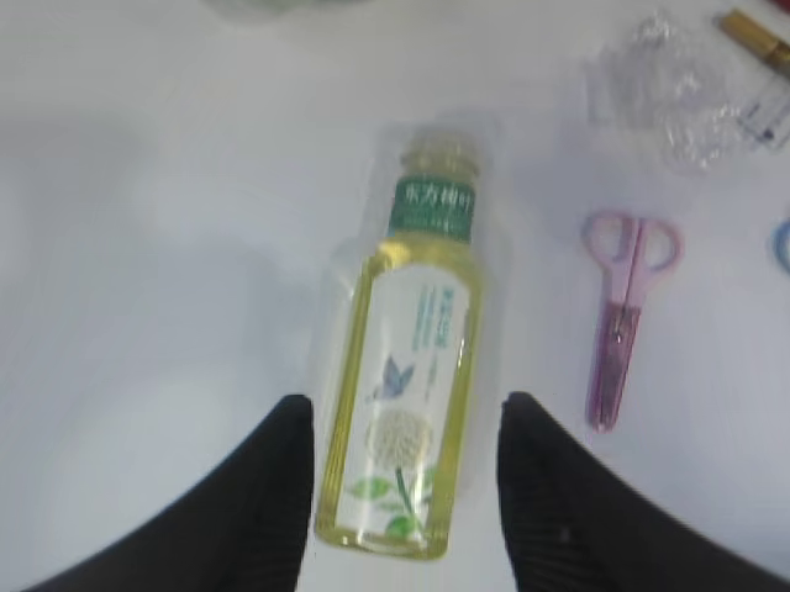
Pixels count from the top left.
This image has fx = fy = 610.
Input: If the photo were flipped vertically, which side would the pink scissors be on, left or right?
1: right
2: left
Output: 1
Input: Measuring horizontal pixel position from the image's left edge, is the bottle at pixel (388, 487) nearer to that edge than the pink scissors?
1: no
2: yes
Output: 2
